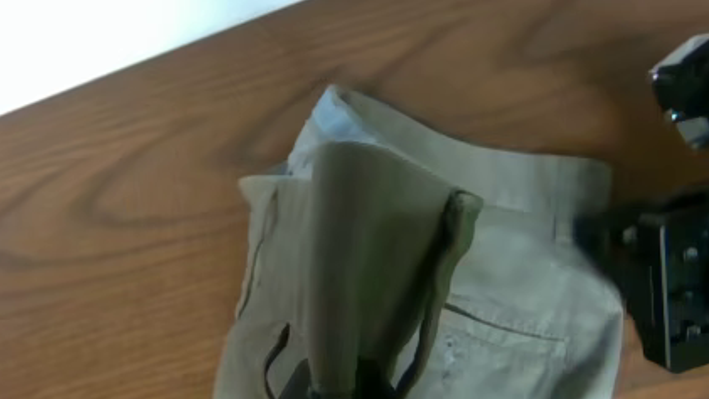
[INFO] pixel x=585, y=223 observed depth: 312 mm
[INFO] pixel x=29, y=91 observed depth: 395 mm
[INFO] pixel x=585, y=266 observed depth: 316 mm
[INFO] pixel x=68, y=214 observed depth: 373 mm
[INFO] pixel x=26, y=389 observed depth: 337 mm
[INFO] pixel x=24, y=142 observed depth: 396 mm
